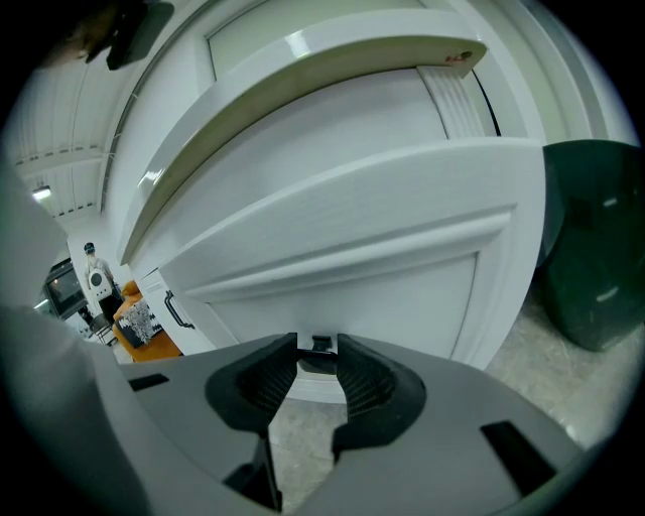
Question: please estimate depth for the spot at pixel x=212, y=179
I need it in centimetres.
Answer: 16 centimetres

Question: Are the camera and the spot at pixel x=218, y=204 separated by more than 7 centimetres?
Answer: yes

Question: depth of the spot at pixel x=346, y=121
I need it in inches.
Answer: 4 inches

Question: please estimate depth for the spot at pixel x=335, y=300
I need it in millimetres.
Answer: 108 millimetres

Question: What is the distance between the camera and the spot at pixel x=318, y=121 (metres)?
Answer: 0.11 metres

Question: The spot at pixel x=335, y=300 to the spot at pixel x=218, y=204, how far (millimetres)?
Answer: 184 millimetres

